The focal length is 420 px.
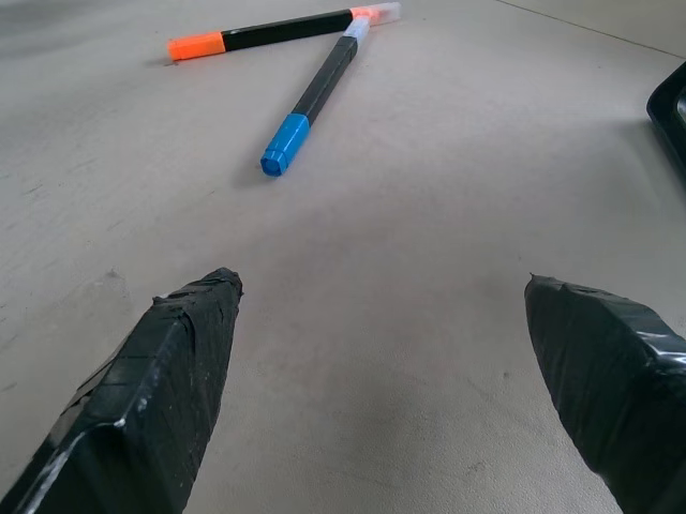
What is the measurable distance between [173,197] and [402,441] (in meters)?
0.125

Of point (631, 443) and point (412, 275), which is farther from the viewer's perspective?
point (412, 275)

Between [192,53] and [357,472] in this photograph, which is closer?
[357,472]

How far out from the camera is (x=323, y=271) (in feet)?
0.450

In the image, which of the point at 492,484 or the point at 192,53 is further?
the point at 192,53

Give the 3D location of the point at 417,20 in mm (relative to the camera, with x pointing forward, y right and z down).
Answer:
(257, 49, -147)

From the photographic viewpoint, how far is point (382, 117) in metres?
0.192

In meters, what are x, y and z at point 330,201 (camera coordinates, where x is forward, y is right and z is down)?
(0.158, -0.003, -0.021)

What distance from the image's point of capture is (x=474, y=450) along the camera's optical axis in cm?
9.9

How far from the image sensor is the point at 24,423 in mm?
109

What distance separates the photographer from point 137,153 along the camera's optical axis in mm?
188

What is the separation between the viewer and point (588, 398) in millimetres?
74

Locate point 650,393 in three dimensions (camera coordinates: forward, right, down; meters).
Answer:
(0.060, 0.046, 0.020)

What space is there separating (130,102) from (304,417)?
0.193m

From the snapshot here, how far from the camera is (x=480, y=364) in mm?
112

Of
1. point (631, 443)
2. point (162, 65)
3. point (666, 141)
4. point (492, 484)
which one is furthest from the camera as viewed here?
point (162, 65)

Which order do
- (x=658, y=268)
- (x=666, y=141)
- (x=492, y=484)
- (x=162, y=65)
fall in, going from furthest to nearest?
(x=162, y=65) → (x=666, y=141) → (x=658, y=268) → (x=492, y=484)

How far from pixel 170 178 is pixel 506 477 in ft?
0.517

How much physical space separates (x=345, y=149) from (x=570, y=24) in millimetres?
176

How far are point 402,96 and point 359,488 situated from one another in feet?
0.562

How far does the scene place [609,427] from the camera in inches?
2.70

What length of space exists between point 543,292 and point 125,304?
0.399ft

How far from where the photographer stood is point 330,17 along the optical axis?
0.824ft
